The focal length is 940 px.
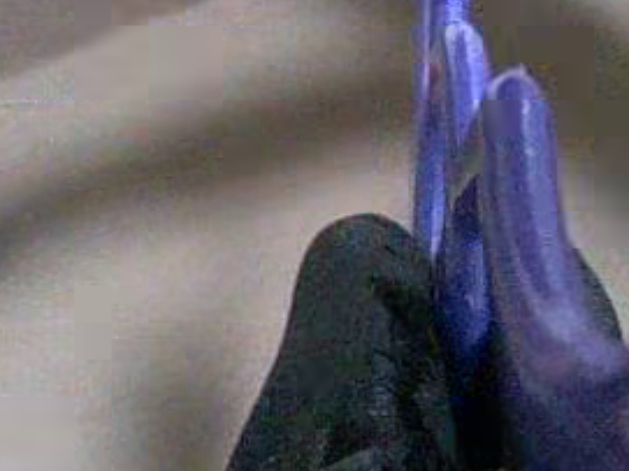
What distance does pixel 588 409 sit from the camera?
0.059 meters

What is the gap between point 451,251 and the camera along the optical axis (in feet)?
0.258

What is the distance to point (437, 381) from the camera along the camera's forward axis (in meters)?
0.067

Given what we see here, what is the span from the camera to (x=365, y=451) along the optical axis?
60mm

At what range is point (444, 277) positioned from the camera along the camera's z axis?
3.05 inches

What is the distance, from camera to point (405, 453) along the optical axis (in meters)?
0.062
